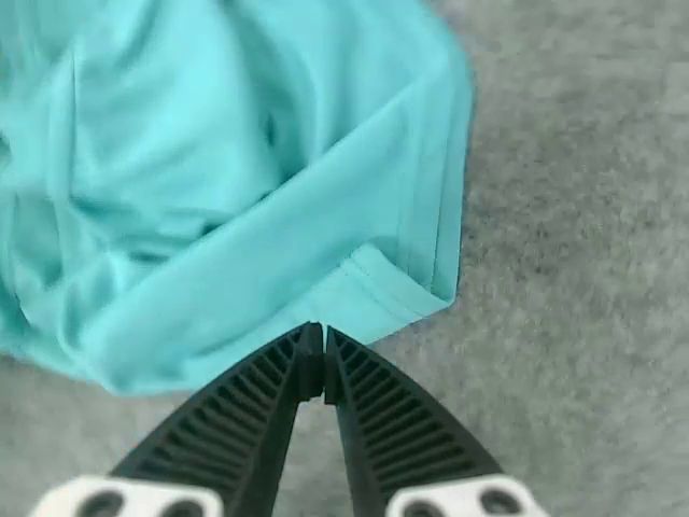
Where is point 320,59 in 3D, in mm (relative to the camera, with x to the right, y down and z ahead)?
(-15, -87, 214)

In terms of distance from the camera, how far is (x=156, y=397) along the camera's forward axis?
22.2 centimetres

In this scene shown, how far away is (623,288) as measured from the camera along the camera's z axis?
22.4 cm

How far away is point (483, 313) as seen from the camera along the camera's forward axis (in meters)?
0.22

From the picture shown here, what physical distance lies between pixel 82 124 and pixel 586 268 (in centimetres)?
22.8

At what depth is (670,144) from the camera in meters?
0.22

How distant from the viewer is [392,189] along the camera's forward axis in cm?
21.7

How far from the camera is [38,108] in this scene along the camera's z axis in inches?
8.19

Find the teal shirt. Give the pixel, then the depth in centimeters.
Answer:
(216, 215), 20.4 centimeters

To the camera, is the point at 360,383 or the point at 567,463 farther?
the point at 567,463

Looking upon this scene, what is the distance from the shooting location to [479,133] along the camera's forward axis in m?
0.22

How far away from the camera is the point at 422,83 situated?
0.684 feet

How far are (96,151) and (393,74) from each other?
13.0 cm

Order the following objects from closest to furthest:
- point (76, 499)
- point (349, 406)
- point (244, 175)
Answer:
point (76, 499)
point (349, 406)
point (244, 175)

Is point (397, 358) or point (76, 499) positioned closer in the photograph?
point (76, 499)

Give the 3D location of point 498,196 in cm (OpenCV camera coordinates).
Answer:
(6.6, -2.9, 22.3)

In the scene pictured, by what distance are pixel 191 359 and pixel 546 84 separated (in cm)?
20.3

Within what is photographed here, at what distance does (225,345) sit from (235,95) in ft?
0.35
